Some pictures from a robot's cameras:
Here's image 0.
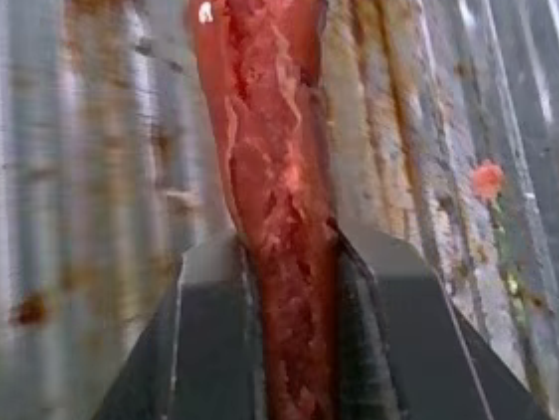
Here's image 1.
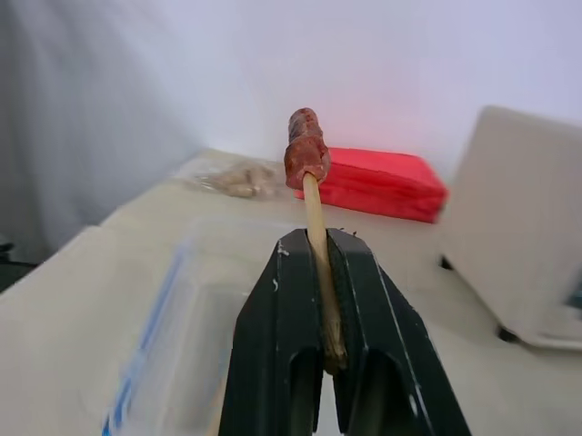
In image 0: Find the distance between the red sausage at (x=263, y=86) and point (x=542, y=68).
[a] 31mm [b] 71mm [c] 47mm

[b] 71mm

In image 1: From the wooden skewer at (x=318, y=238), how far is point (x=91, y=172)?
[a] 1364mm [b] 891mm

[b] 891mm

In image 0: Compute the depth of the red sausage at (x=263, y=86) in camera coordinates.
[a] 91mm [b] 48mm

[a] 91mm

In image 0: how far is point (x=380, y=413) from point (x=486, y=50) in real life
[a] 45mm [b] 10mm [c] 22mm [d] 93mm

[d] 93mm

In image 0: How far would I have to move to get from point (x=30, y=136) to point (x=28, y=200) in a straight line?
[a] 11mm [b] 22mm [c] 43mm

[a] 11mm

